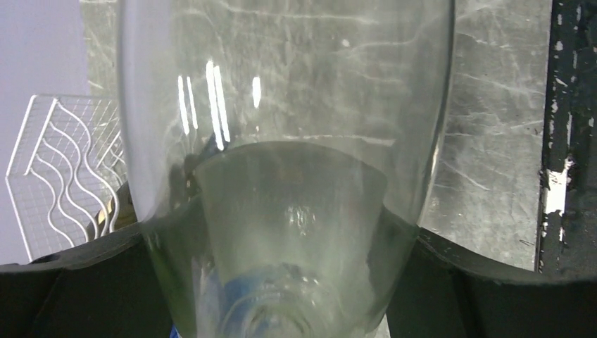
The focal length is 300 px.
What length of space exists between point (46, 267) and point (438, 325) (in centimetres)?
9.5

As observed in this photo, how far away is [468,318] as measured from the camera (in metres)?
0.068

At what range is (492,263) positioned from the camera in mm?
80

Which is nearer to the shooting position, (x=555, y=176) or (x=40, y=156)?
(x=555, y=176)

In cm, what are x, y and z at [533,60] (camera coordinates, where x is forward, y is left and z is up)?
(20.3, -16.0, 7.5)

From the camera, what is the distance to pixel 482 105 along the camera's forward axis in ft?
0.730

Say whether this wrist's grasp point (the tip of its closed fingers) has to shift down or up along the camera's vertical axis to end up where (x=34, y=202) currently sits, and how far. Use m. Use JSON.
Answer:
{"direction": "down", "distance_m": 0.031}

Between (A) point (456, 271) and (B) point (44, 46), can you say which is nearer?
(A) point (456, 271)

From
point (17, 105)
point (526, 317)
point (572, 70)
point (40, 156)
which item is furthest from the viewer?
point (17, 105)

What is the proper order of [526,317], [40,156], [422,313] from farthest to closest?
[40,156] > [422,313] > [526,317]

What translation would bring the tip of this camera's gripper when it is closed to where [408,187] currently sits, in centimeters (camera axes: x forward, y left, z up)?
(10.6, -10.0, 0.3)

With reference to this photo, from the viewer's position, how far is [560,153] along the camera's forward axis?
200mm

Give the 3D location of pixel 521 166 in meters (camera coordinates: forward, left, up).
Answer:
(0.213, -0.159, 0.003)

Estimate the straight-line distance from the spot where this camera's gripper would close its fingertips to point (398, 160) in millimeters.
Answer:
146

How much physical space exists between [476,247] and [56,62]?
71.6 cm

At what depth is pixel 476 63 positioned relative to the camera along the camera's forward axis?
22.2 cm

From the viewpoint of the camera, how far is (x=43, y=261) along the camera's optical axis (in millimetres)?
76

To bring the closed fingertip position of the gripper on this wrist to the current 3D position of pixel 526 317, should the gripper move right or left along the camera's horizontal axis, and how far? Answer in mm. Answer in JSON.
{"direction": "right", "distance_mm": 47}

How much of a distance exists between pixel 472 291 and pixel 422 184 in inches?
7.79

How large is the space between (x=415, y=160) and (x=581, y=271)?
12.9 cm

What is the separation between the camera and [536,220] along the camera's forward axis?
0.694ft

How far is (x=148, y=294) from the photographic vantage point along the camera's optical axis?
0.095 metres

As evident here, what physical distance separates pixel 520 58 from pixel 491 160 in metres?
0.073

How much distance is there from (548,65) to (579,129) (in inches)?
1.80

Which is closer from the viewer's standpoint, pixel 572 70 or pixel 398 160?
pixel 572 70

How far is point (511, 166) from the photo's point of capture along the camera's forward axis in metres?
0.216

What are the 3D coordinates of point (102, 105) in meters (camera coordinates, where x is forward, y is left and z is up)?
(0.565, 0.366, 0.122)
